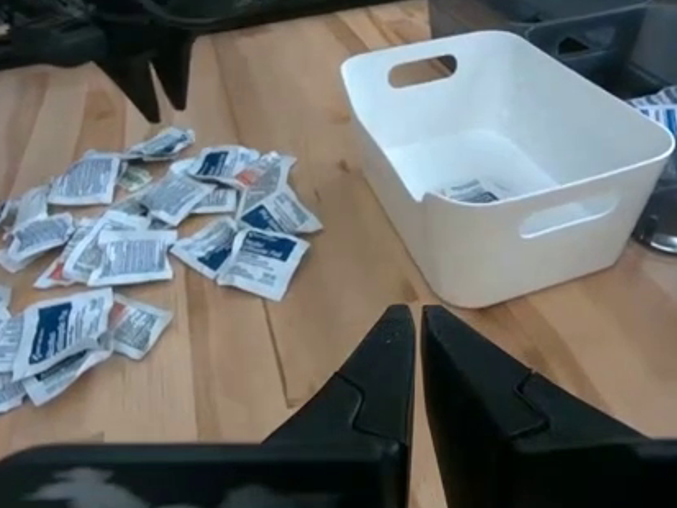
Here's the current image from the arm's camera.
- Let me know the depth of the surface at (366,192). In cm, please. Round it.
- Around 39 cm.
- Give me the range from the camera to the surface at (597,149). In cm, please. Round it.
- Roughly 31 cm.
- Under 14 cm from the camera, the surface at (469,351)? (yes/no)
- Yes
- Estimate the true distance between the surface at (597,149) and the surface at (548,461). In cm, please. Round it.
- My estimate is 31 cm.
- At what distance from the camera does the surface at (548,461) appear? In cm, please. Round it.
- That's 5 cm.
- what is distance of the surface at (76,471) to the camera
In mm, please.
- The surface at (76,471) sits about 35 mm away.
